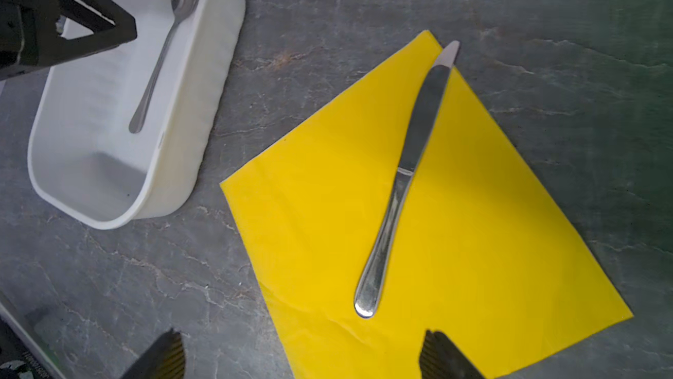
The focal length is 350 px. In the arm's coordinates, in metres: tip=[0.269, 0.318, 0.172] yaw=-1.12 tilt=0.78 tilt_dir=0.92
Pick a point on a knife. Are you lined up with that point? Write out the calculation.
Knife: at (405, 172)
Spot straight below the gripper: (393, 281)
Gap right in the picture ≈ 0.012 m
Gap up in the picture ≈ 0.069 m
Picture right, in the arm's axes = (cos(yaw), sin(yaw)) = (cos(-1.12), sin(-1.12)) = (0.436, -0.900)
Picture up, in the arm's axes = (-sin(yaw), cos(yaw)) = (0.900, 0.436)
Move = gap right · picture right + gap up · picture up = 0.012 · (0.436, -0.900) + 0.069 · (0.900, 0.436) = (0.067, 0.019) m
Target = tip + move = (0.269, 0.318) + (0.067, 0.019) = (0.336, 0.337) m
Distance to move = √(0.067² + 0.019²) = 0.070 m
Lined up (within 0.02 m)? 0.070 ≥ 0.02, so no
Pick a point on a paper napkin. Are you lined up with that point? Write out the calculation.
Paper napkin: at (497, 231)
Spot straight below the gripper: (393, 281)
Gap right in the picture ≈ 0.065 m
Gap up in the picture ≈ 0.031 m
Picture right, in the arm's axes = (cos(yaw), sin(yaw)) = (cos(-1.12), sin(-1.12)) = (0.436, -0.900)
Picture up, in the arm's axes = (-sin(yaw), cos(yaw)) = (0.900, 0.436)
Move = gap right · picture right + gap up · picture up = 0.065 · (0.436, -0.900) + 0.031 · (0.900, 0.436) = (0.056, -0.045) m
Target = tip + move = (0.269, 0.318) + (0.056, -0.045) = (0.325, 0.273) m
Distance to move = √(0.056² + (-0.045)²) = 0.072 m
Lined up (within 0.02 m)? 0.072 ≥ 0.02, so no
